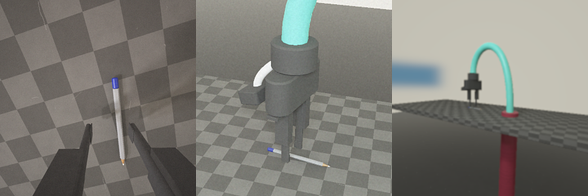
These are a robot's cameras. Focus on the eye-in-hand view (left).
> Say how far the spot at pixel column 122, row 119 is from the pencil at column 118, row 118.
1.0 centimeters
> Is the gap between the camera and the pencil at column 118, row 118 smaller than 29 centimeters?
1) No 2) Yes
2) Yes
> How far is the spot at pixel column 118, row 118 from me, looking through this camera?
1) 12.0 centimeters 2) 23.3 centimeters 3) 6.1 centimeters 4) 3.2 centimeters
1) 12.0 centimeters
> Determine the distance from the spot at pixel column 33, row 26 to the spot at pixel column 104, row 21.
1) 3.8 centimeters 2) 7.3 centimeters
2) 7.3 centimeters
